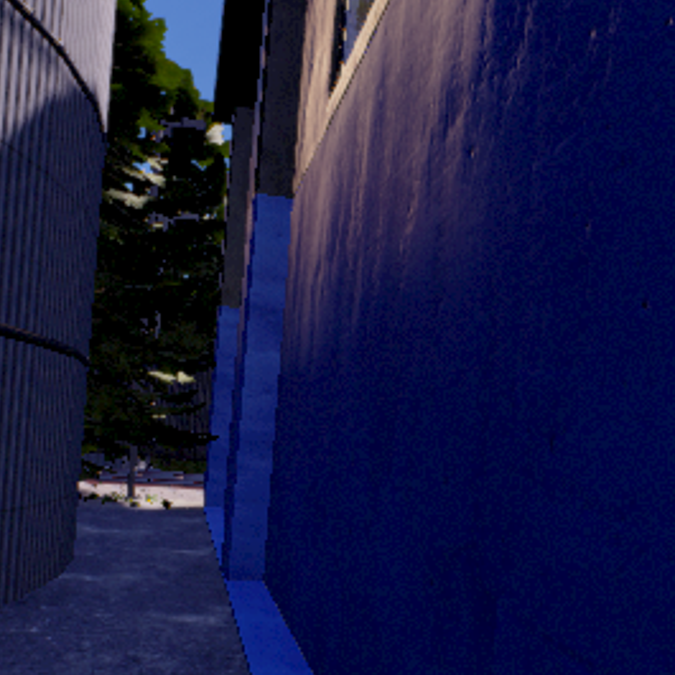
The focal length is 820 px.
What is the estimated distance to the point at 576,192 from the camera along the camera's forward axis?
5.19 feet

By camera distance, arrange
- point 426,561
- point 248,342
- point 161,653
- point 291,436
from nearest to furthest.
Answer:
point 426,561
point 161,653
point 291,436
point 248,342

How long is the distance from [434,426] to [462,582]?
86 centimetres

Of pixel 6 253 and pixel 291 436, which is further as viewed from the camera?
pixel 291 436

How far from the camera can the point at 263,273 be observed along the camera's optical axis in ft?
35.7

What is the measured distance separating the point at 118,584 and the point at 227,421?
10.7 m

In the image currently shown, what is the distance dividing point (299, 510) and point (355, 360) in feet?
8.29

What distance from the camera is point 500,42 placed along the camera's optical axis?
3652 mm

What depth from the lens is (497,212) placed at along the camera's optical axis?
3.42 m

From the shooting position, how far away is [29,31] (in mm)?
8687

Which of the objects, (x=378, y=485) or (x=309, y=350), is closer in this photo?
(x=378, y=485)

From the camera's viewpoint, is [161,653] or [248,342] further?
[248,342]

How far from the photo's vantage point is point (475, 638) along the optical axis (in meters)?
3.08

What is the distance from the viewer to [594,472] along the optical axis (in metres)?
1.36

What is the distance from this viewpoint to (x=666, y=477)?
116cm

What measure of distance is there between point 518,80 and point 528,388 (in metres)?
2.05

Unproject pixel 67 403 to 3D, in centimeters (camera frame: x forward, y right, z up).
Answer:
(1008, -329, -88)

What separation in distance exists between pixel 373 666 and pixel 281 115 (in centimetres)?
818

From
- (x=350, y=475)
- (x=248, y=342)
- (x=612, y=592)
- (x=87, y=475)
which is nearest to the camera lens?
(x=612, y=592)

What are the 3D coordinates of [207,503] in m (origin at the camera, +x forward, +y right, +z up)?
(20.09, -3.22, -4.25)

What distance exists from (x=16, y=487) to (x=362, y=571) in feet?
16.2

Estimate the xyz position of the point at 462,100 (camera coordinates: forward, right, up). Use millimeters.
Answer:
(4099, 608, 1099)

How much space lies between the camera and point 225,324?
20.7 m
